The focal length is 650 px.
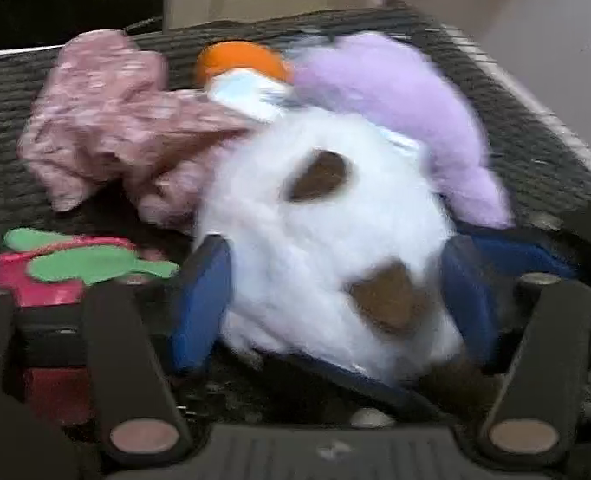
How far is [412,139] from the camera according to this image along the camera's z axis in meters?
0.226

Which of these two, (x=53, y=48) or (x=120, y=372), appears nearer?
(x=120, y=372)

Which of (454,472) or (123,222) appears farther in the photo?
(123,222)

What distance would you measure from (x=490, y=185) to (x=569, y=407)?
18.8cm

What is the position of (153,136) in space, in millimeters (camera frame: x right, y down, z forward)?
(-45, -32, 198)

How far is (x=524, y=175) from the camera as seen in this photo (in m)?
0.295

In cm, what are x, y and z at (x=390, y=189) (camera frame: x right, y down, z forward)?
(2.3, -1.2, 15.7)

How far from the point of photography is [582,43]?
764 mm

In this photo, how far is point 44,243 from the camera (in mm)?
181

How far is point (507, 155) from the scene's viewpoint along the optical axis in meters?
0.303

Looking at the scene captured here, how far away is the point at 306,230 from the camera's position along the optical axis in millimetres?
153

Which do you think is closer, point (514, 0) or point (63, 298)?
point (63, 298)

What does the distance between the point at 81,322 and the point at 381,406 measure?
0.240 feet

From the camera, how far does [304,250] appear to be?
0.504ft

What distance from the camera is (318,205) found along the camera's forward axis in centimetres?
15.4

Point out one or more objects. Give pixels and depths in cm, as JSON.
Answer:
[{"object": "purple plush", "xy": [409, 100], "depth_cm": 22.6}, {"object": "floral pink cloth", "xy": [114, 117], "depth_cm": 20.5}, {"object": "white plush", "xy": [322, 249], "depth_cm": 15.3}]

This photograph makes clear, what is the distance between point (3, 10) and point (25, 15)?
1.21 inches

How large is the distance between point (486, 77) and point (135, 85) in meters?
0.226
